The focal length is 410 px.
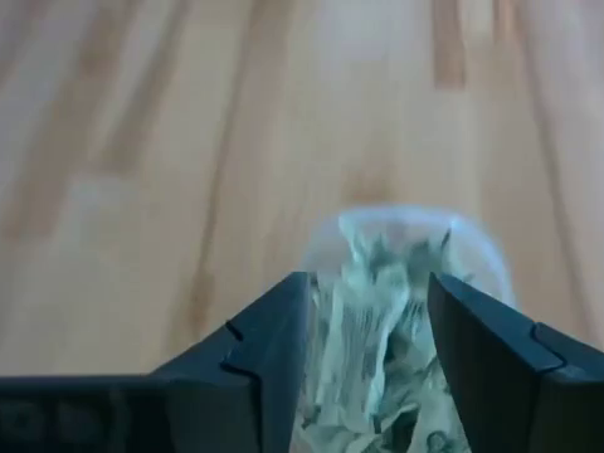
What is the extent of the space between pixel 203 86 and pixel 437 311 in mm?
263

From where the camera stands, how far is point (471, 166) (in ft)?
0.811

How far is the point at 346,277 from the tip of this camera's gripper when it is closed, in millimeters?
70

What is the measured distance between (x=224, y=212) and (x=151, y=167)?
0.063 metres

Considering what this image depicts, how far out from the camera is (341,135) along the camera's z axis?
270 millimetres

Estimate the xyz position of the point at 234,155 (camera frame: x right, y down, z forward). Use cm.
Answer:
(-4.3, -4.7, 27.4)

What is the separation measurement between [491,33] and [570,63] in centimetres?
6.1

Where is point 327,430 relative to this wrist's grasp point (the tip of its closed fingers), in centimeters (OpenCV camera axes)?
(-1.0, 6.1, 5.0)

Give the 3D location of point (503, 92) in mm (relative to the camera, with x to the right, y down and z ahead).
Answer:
(139, -92, 269)

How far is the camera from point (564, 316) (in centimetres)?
20.2

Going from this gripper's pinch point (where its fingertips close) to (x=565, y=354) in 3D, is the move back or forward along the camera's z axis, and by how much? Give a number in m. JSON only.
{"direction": "back", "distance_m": 0.046}

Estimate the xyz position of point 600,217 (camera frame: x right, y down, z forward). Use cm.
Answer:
(17.4, -0.5, 22.2)

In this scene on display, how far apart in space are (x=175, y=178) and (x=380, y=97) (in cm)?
14.8

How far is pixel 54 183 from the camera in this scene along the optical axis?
11.13 inches

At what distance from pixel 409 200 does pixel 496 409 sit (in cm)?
18.2

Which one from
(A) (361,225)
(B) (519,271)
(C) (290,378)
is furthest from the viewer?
(B) (519,271)

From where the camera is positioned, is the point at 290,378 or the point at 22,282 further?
the point at 22,282

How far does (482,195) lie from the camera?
238 mm

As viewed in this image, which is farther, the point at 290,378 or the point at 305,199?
the point at 305,199

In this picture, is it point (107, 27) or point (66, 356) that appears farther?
point (107, 27)

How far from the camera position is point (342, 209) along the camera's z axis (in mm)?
247

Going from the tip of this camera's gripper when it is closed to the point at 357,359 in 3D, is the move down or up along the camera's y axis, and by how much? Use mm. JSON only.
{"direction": "down", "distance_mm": 35}

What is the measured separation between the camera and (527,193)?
235 millimetres

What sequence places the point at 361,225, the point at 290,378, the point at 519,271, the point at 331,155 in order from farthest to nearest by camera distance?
1. the point at 331,155
2. the point at 519,271
3. the point at 361,225
4. the point at 290,378

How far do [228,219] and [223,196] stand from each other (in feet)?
0.055

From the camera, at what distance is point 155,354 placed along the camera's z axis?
0.224 m

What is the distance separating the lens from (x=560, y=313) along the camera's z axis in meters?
0.203
